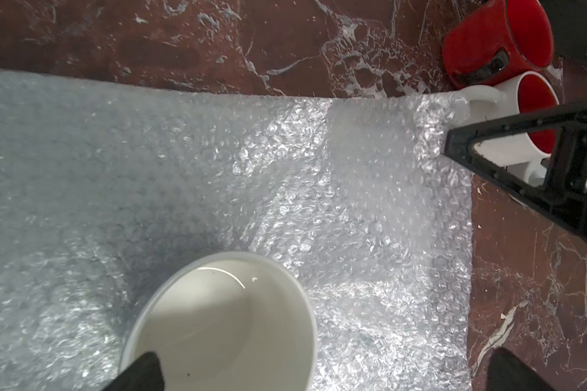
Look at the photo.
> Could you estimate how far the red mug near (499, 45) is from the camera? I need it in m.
The red mug near (499, 45) sits about 0.329m away.
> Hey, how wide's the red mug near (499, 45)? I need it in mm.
79mm
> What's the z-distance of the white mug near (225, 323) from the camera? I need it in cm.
About 22.2cm from the camera.
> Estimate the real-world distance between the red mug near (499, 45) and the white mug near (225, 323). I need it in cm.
Straight line: 34.2cm.
